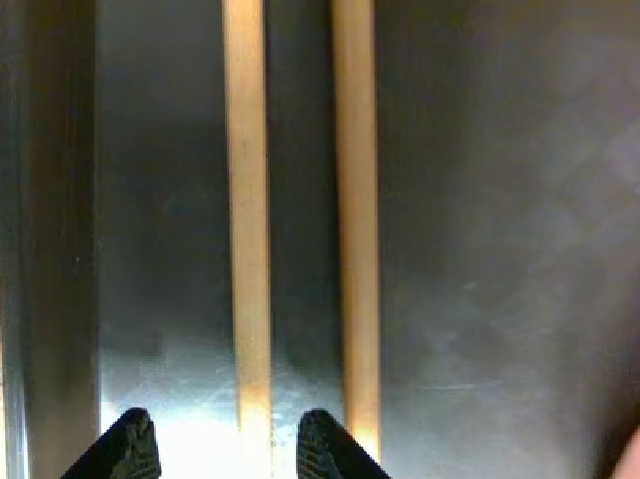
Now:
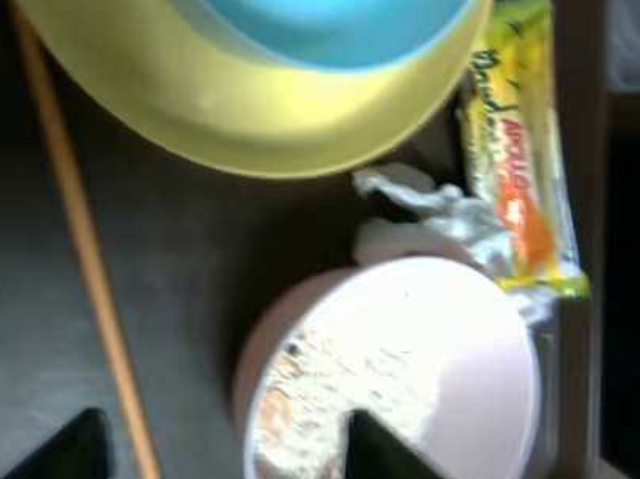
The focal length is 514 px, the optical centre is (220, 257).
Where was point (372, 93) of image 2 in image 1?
out of view
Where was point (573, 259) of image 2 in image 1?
out of view
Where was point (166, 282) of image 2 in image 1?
[472, 180]
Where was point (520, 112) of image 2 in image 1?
out of view
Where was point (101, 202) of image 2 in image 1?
[393, 3]
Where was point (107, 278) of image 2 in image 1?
[371, 148]
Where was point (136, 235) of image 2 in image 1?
[441, 78]
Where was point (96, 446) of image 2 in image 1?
on the gripper
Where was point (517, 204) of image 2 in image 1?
out of view
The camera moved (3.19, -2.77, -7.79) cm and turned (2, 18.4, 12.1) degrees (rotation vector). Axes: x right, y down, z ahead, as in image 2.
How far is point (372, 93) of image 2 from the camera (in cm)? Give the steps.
Match in image 1: out of view, so can't triangulate
Depth ~ 19.8 cm
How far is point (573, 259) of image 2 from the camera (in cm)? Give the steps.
Match in image 1: out of view, so can't triangulate
Depth ~ 23.4 cm
